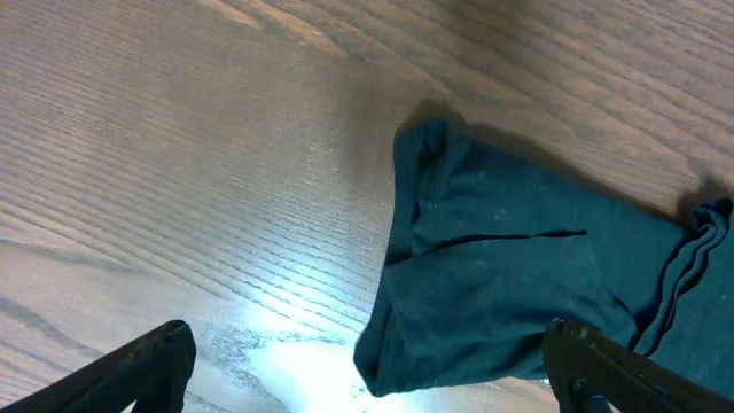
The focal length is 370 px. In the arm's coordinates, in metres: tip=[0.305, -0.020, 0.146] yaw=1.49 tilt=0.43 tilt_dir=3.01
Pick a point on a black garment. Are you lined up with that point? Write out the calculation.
Black garment: pixel (518, 251)
Spot straight below the gripper: (363, 251)
Gap right in the picture ≈ 0.103 m
Gap up in the picture ≈ 0.002 m
Picture right, in the arm's axes = (cos(yaw), sin(yaw)) = (cos(1.49), sin(1.49)) = (0.081, 0.997)
Picture up, in the arm's axes = (-sin(yaw), cos(yaw)) = (-0.997, 0.081)
Move = gap right × picture right + gap up × picture up = 0.103 × (0.081, 0.997) + 0.002 × (-0.997, 0.081) = (0.006, 0.103) m
Goal = tip + move = (0.305, -0.020) + (0.006, 0.103) = (0.311, 0.083) m
Distance to move = √(0.006² + 0.103²) = 0.103 m
Lined up (within 0.02 m)? 0.103 ≥ 0.02, so no
